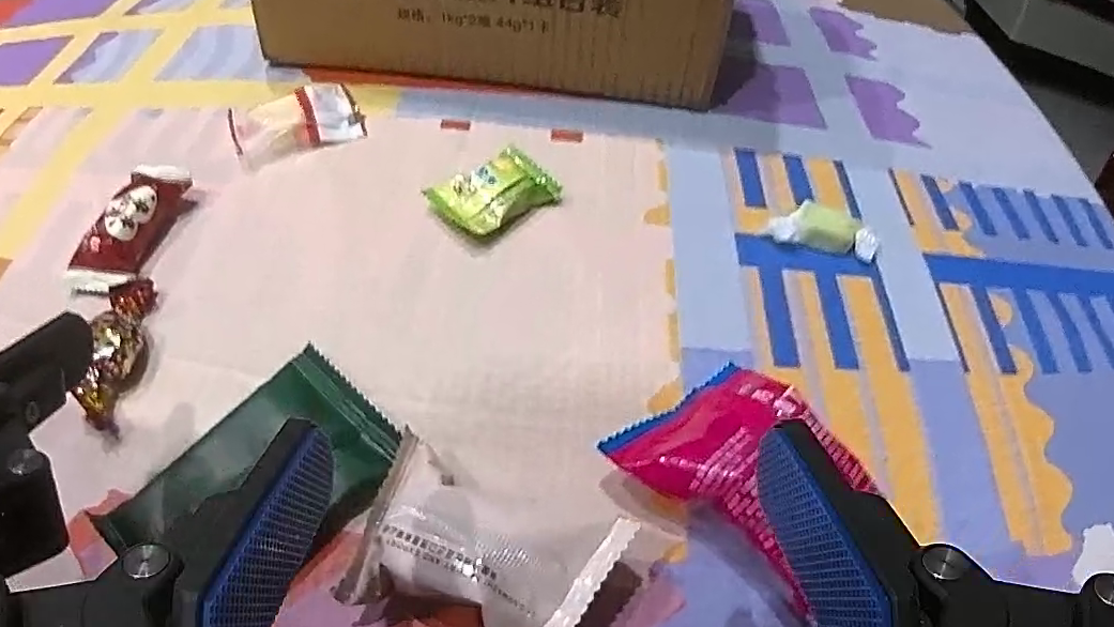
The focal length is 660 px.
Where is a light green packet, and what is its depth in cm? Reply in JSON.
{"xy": [493, 193], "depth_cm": 24.6}
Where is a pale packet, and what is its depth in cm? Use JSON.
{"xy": [295, 123], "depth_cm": 27.5}
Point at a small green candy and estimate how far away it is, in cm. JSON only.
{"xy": [820, 230], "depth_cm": 24.5}
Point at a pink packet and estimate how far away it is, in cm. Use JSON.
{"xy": [707, 444], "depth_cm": 16.3}
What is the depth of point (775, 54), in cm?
36.1
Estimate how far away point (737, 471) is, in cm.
15.5
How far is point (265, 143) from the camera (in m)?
0.269
